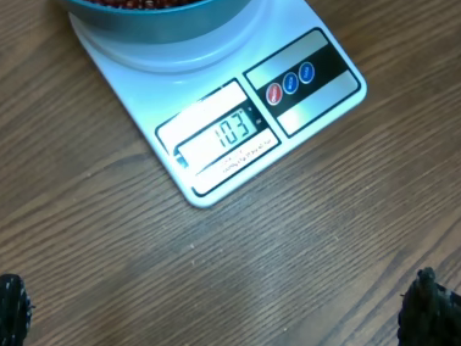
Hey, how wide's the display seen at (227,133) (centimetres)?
2.0 centimetres

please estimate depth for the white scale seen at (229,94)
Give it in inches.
10.7 inches

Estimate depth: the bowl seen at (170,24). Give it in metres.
0.213 metres

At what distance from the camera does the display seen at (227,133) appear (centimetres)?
26.7 centimetres

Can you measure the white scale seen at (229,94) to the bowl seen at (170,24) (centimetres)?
7.2 centimetres

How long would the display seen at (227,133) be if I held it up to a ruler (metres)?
0.051 metres

